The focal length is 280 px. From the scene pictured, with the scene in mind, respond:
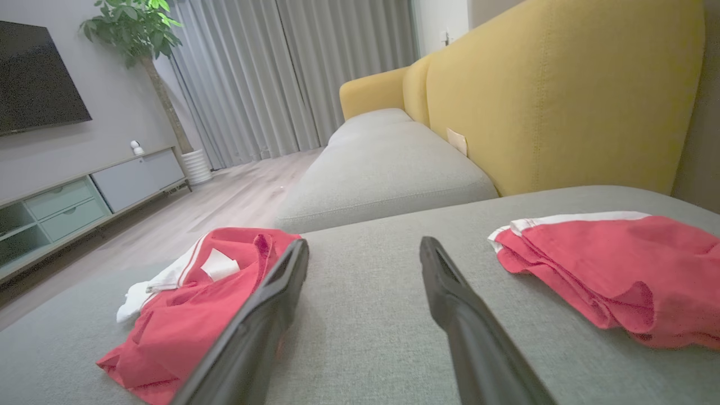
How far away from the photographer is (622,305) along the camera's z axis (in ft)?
0.57

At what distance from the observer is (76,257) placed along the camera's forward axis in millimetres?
1838

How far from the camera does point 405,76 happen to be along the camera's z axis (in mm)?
2258

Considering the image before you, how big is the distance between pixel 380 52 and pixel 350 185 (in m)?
3.25

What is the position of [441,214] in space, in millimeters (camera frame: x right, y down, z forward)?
(124, -17, 423)

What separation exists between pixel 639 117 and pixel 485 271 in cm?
47.5

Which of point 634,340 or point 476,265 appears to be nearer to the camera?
point 634,340

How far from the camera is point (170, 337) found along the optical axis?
0.667 ft

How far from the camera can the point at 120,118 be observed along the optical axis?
8.631 feet

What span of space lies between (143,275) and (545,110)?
75.3cm

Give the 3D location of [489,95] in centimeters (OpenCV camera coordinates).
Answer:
(30.3, -30.6, 64.7)

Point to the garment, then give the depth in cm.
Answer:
[186,314], 22.7 cm

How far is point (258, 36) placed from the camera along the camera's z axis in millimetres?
3232

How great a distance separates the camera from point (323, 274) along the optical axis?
12.77 inches

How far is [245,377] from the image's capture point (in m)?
0.06

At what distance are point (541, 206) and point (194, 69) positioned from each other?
429.3cm

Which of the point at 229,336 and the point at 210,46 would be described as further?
the point at 210,46

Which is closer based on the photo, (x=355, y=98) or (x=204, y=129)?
(x=355, y=98)
